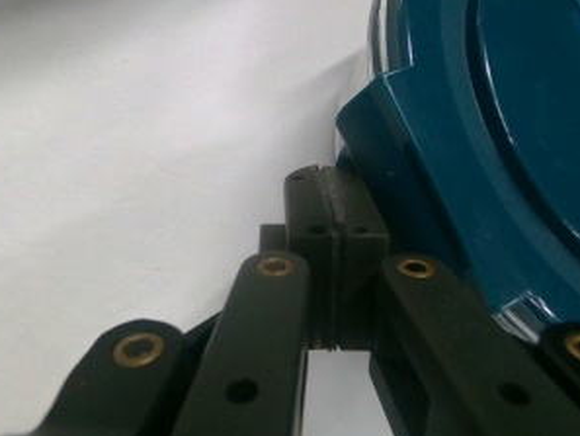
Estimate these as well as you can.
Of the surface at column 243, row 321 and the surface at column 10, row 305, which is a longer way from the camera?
The surface at column 10, row 305 is the more distant one.
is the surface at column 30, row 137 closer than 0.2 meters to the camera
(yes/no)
yes
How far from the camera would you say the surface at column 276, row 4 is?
The camera is 0.167 meters from the surface at column 276, row 4.
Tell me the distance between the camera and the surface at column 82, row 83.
Somewhere near 0.133 meters.
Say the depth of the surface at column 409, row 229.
I'd estimate 0.095 meters.
